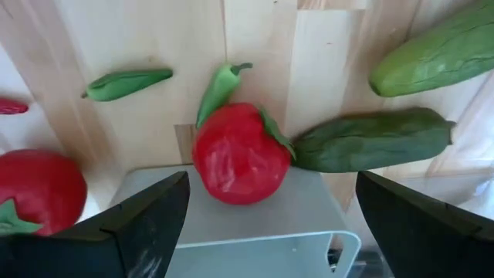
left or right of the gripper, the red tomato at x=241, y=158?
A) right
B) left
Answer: B)
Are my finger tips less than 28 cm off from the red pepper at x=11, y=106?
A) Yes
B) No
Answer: A)
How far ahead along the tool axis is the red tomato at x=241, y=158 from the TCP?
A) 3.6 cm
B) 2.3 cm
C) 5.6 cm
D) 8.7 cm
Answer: A)
